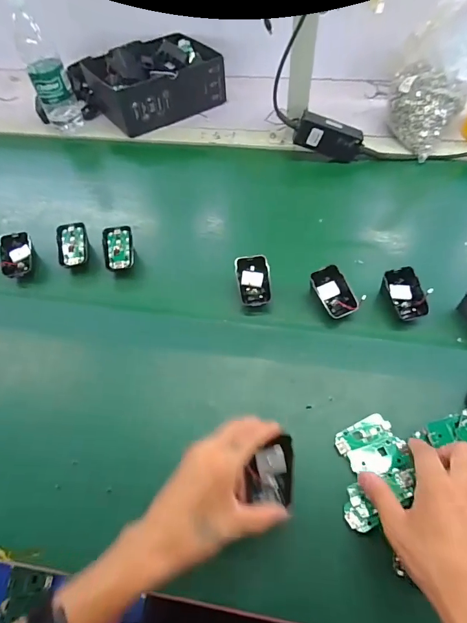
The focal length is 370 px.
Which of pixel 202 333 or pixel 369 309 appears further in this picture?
pixel 202 333

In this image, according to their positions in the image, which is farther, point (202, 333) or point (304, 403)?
point (202, 333)

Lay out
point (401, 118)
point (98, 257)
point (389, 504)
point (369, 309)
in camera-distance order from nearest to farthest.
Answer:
1. point (389, 504)
2. point (369, 309)
3. point (98, 257)
4. point (401, 118)

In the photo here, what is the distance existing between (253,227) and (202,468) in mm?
645

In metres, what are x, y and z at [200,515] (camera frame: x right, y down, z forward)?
(-0.026, 0.161, 0.292)

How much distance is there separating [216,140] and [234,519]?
0.664 meters

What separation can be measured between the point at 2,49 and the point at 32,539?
1139mm

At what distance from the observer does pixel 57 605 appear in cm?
27.9

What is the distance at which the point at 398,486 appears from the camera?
0.373 meters

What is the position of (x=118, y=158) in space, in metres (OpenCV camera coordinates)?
(-0.276, -0.368, 0.891)

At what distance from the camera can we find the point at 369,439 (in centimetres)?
40.5

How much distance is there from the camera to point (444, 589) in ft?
0.875

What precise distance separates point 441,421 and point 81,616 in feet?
1.229

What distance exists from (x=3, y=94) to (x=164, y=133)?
0.529 m

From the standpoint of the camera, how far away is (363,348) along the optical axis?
0.481 m

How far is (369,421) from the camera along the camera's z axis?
1.360ft

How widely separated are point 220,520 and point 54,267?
17.31 inches

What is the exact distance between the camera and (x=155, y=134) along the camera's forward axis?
75.6cm

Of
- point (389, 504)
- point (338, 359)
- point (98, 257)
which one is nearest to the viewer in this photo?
point (389, 504)

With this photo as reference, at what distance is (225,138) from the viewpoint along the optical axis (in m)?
0.732

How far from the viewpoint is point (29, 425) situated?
1.622 ft

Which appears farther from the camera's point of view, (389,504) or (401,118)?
(401,118)

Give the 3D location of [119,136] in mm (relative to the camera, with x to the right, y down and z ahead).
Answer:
(-235, -362, 768)
